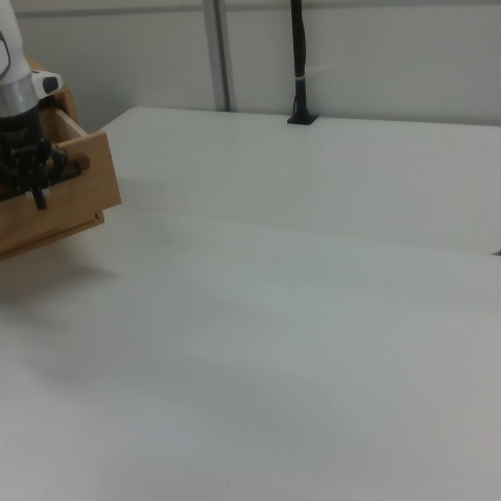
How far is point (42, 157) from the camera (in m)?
1.017
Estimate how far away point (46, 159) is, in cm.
102.1
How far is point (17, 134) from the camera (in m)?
0.962
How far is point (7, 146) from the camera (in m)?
0.974
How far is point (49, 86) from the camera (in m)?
0.984
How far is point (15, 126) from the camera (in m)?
0.955
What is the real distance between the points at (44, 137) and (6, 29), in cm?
17.7
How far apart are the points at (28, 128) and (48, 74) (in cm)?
9.3
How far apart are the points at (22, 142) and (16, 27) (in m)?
0.167
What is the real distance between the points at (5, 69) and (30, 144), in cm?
14.0
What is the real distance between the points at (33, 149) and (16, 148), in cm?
3.8
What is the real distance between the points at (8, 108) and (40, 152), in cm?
10.0
